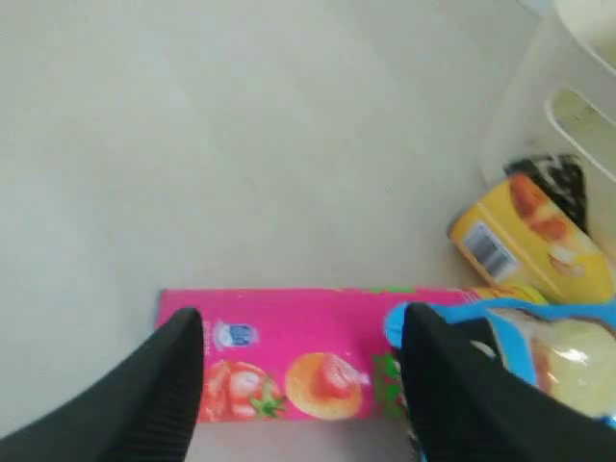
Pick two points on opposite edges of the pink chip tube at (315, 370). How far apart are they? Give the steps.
Actual size ~ 6.5 cm
Edges: (315, 288), (316, 418)
Apparent size = sqrt((316 - 315)**2 + (418 - 288)**2) = 130 px
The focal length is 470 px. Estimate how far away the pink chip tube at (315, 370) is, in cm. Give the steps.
Depth = focal length * actual size / apparent size = 470 * 6.5 / 130 = 23.5 cm
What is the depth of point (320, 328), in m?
0.237
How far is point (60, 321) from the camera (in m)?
0.292
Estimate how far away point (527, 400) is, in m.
0.076
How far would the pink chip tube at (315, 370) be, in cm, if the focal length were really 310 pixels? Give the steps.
Depth = focal length * actual size / apparent size = 310 * 6.5 / 130 = 15.5 cm
